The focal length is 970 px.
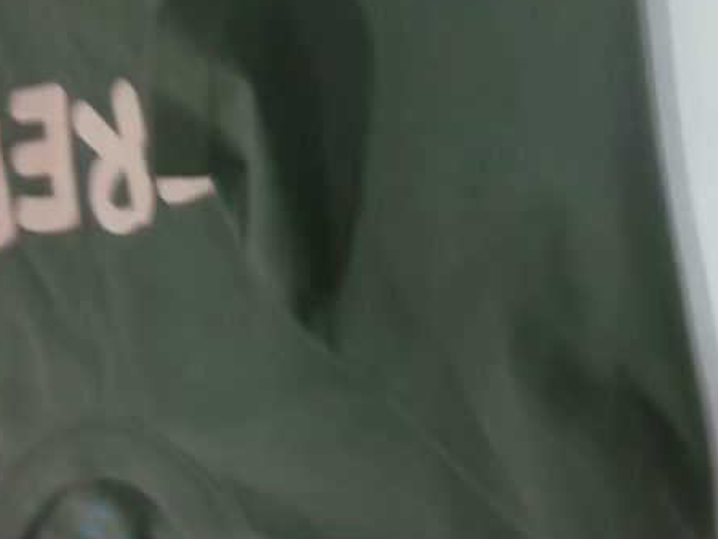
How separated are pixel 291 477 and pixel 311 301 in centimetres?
6.0

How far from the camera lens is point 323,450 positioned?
11.85 inches

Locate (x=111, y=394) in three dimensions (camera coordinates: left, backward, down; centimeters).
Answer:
(8.9, -36.1, 4.5)

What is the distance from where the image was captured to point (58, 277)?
37.5cm

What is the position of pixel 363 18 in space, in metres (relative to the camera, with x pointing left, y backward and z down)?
(-0.001, -0.280, -0.073)

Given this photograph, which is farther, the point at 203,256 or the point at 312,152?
the point at 203,256

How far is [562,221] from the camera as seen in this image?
0.243 meters

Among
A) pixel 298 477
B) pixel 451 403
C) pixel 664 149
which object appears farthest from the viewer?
pixel 298 477

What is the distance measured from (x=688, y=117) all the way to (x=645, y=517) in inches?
3.86

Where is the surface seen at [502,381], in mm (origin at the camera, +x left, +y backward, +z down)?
(-38, -255, 30)

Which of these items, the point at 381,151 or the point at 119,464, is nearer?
the point at 381,151

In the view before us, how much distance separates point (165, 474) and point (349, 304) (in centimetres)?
10.4

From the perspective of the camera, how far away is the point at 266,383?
315 mm

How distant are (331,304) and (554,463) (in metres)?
0.083

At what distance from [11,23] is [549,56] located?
23.1 centimetres

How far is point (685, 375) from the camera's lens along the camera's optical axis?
0.232 meters

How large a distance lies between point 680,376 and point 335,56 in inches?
5.27

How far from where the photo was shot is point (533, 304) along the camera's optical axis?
24.7cm

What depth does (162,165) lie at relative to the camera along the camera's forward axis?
29.3 cm

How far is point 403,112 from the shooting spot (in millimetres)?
273

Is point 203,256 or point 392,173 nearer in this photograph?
point 392,173

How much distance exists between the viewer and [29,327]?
388 mm

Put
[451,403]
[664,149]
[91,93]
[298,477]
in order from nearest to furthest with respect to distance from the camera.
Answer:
[664,149], [451,403], [298,477], [91,93]
